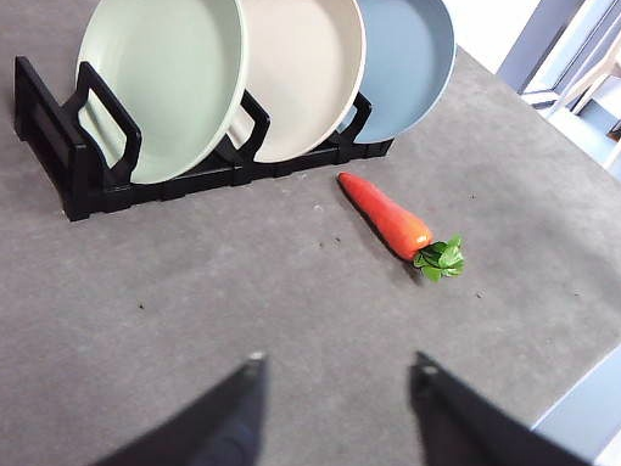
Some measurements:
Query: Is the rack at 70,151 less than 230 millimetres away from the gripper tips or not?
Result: no
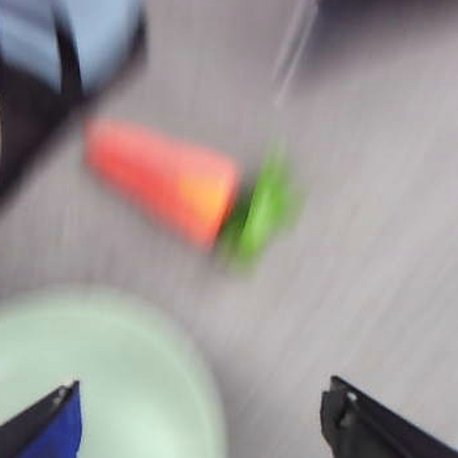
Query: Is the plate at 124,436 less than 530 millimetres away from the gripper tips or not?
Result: yes
